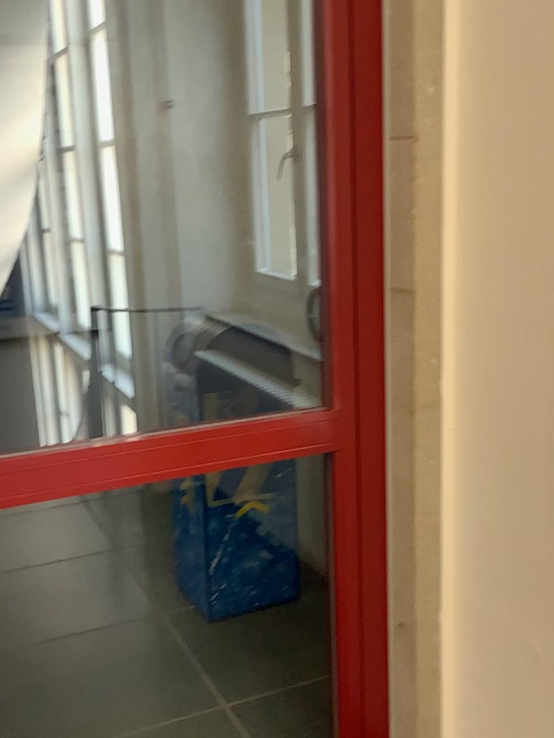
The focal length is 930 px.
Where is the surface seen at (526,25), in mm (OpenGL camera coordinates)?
(452, 623, -1664)

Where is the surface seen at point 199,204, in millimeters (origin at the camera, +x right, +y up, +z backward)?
(-361, 766, -4344)

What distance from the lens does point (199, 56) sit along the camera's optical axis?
420cm

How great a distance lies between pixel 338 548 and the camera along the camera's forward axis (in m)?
2.04

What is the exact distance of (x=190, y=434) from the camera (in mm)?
1842

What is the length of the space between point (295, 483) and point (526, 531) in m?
1.68

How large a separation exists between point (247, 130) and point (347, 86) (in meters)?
2.42

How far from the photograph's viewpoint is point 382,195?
1.88m

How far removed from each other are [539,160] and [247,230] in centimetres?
269

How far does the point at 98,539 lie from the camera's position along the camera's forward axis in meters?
4.12

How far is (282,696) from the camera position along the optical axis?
9.33 feet

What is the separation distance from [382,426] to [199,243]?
2.57 m

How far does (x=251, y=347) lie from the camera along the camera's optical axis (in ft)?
10.8

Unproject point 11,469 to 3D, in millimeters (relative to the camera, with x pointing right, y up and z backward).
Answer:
(-477, -182, -1697)

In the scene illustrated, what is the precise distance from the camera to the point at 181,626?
3338 mm

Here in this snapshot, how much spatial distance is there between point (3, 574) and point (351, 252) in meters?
2.55

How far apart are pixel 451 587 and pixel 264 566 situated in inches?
57.4

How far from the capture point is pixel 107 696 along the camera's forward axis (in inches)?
114
